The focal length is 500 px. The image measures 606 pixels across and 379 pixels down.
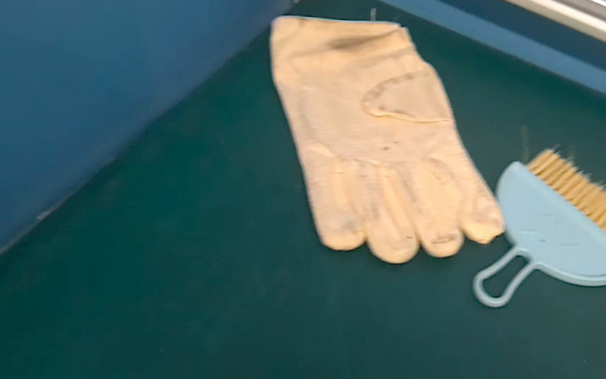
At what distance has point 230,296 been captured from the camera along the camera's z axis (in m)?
0.311

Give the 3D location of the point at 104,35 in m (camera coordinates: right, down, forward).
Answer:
(-0.133, -0.102, 0.406)

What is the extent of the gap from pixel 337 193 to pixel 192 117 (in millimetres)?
127

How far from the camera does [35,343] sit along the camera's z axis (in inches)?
11.78

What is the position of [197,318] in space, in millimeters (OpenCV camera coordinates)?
(-55, 69, 303)

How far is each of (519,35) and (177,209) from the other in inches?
13.76

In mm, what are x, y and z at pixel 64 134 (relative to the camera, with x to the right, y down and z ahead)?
(-157, -35, 402)

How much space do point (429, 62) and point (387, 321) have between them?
0.836ft

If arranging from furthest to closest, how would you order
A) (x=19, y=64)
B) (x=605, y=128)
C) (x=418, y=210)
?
1. (x=605, y=128)
2. (x=19, y=64)
3. (x=418, y=210)

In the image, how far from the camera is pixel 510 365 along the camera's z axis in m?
0.275

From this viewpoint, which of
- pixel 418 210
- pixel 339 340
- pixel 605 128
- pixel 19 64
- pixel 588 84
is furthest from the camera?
pixel 588 84

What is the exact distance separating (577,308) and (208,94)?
31.3cm

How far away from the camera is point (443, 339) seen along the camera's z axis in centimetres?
28.6

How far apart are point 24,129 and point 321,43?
0.216 metres

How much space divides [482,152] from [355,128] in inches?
4.12

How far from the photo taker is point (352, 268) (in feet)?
1.045

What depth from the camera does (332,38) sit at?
0.443 m

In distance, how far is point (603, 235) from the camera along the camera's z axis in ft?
1.054

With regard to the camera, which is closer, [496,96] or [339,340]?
[339,340]

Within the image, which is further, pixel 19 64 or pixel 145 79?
pixel 145 79

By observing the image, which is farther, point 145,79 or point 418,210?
point 145,79

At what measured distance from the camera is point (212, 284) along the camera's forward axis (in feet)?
1.039

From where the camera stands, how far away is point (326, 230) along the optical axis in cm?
33.0
